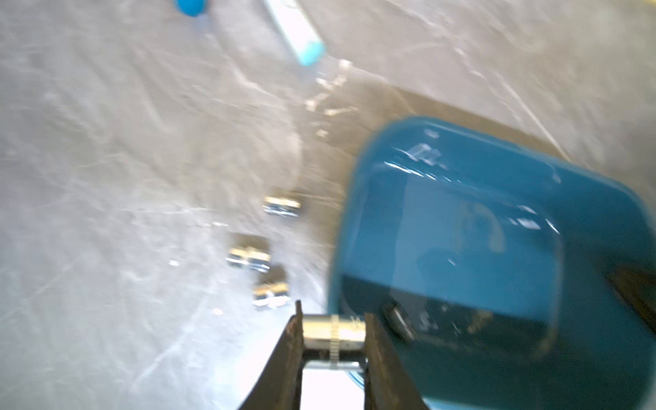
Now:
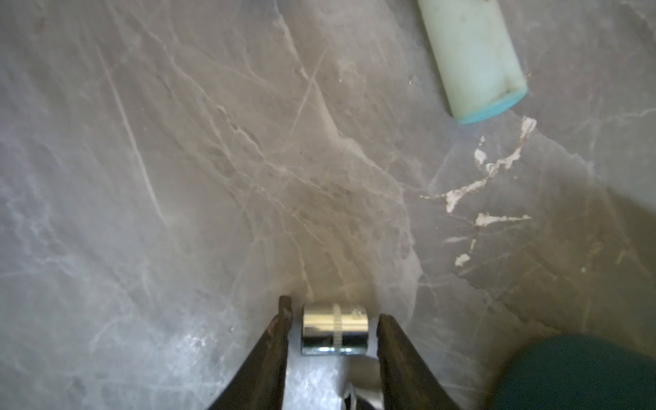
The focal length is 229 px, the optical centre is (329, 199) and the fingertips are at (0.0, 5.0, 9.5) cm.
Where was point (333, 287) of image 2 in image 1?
[254, 153]
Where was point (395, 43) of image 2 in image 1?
[268, 36]
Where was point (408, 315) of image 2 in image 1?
[297, 163]
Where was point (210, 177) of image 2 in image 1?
[184, 108]
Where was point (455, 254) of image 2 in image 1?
[317, 130]
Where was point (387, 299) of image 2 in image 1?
[284, 157]
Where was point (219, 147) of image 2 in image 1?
[187, 94]
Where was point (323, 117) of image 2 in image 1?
[236, 74]
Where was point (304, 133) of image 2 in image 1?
[228, 82]
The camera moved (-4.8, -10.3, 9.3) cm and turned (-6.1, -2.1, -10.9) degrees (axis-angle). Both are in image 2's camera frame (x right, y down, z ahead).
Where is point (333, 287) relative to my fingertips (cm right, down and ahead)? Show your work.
Match in image 1: (254, 153)
Lens distortion: small
With the camera's turn undone = (254, 153) rotated by (6.1, 2.1, 10.9) degrees = (274, 115)
Shift in y = 115 - 287 = -172 px
Pixels from centre = 115 - 199 = -84 px
Depth = (focal length * move down - pixels from centre * move ahead) / shift = (229 * (-10.3) - (-84) * 9.3) / (-172) = (-2358.7 - (-781.2)) / (-172) = -1577.5 / (-172) = 9.2 cm
Right of the camera: about 0.2 cm
Down from the camera: about 3.3 cm
Offset = (right, down, depth) - fingertips = (0.2, 3.3, 9.2) - (0.0, 5.0, 9.5) = (0.2, -1.7, -0.3) cm
Between the fingers? maybe
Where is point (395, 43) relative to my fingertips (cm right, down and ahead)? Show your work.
Match in image 1: (268, 36)
Lens distortion: small
With the camera's turn undone = (268, 36) rotated by (6.1, 2.1, 10.9) degrees = (309, -11)
Shift in x = 309 - 395 = -86 px
Pixels from centre = 309 - 329 = -20 px
Depth = (focal length * move right - pixels from centre * move ahead) / shift = (229 * (-4.8) - (-20) * 9.3) / (-86) = (-1099.2 - (-186)) / (-86) = -913.2 / (-86) = 10.6 cm
Right of the camera: about 3.1 cm
Down from the camera: about -6.7 cm
Offset = (right, down, depth) - fingertips = (3.1, -6.7, 10.6) - (0.0, 5.0, 9.5) = (3.1, -11.7, 1.1) cm
Between the fingers? no
